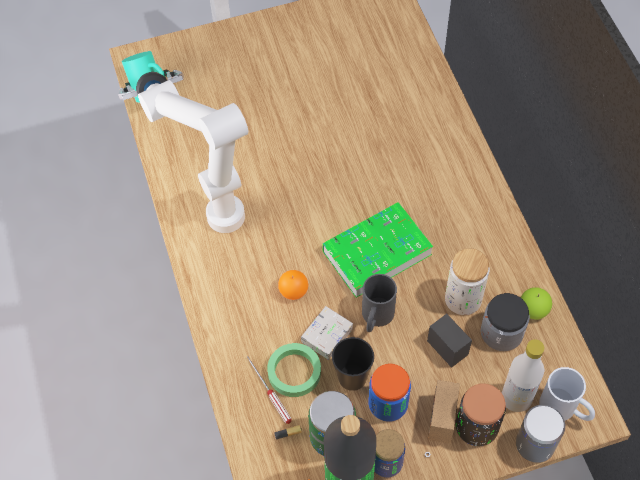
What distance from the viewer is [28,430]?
282.7 centimetres

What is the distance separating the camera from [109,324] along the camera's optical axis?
2979 mm

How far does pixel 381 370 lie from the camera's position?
196.9 centimetres

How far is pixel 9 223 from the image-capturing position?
3.150 m

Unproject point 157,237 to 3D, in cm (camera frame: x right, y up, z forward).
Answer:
(-47.2, 0.7, 311.8)

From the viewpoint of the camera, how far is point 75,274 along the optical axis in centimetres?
306.1

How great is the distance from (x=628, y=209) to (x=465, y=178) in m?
0.372

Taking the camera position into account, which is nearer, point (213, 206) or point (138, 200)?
point (213, 206)

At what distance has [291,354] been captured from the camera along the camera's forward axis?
2.109 meters

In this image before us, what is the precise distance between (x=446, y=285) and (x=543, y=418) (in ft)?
1.231

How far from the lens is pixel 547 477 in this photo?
2.740 m

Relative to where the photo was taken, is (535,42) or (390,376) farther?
(535,42)

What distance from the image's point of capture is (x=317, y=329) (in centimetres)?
210.9

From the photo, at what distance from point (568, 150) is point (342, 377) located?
72.5 cm

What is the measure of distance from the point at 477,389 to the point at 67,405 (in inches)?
52.80

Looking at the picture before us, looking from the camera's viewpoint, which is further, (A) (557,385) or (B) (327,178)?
(B) (327,178)

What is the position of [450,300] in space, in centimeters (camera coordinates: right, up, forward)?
(25.8, -12.0, 212.0)
